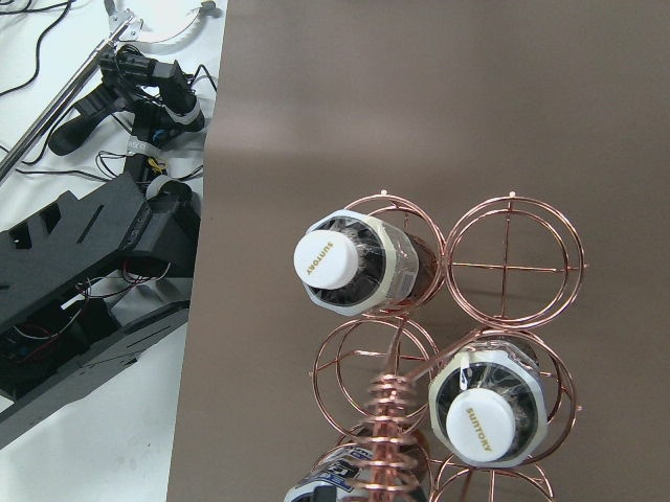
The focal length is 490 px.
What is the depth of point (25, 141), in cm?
66.2
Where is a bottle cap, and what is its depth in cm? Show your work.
Pixel: (327, 255)
Edges: (294, 259), (358, 259)
Apparent span = 358 - 294 = 64 px
Actual span ≈ 3.7 cm
Depth = focal length * actual span / apparent span = 490 * 3.7 / 64 = 28.3 cm
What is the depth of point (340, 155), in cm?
49.4
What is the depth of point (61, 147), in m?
0.658
